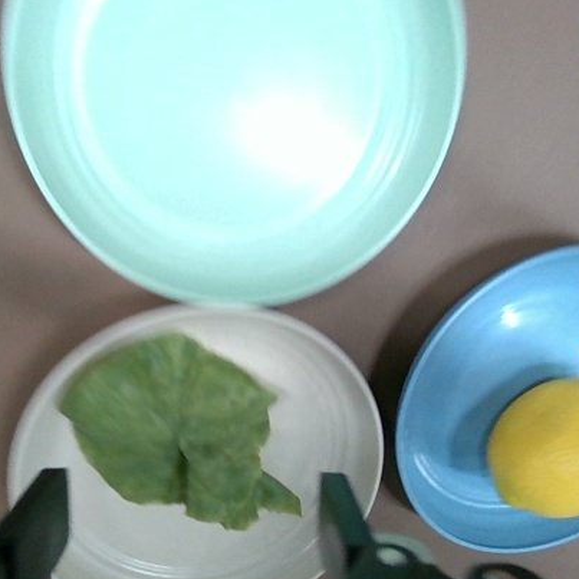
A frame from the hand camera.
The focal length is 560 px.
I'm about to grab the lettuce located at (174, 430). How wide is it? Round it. approx. 10 centimetres
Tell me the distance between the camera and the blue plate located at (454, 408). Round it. approx. 33 centimetres
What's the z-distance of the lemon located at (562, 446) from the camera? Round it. approx. 29 centimetres
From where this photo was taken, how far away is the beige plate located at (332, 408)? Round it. approx. 31 centimetres
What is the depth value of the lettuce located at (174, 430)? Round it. approx. 29 centimetres
